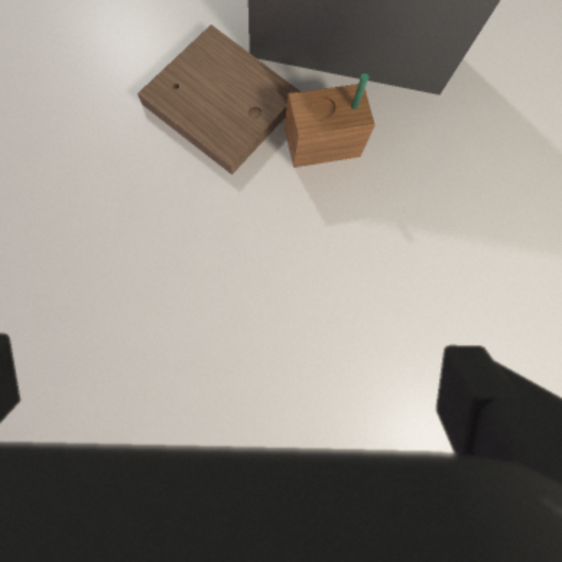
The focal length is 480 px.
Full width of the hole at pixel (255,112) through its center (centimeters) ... 1.1
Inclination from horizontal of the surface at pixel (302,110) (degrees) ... 0
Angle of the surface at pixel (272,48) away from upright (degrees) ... 0
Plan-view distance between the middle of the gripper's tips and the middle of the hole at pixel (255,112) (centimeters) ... 21.4
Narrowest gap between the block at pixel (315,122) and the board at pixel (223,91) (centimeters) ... 0.7
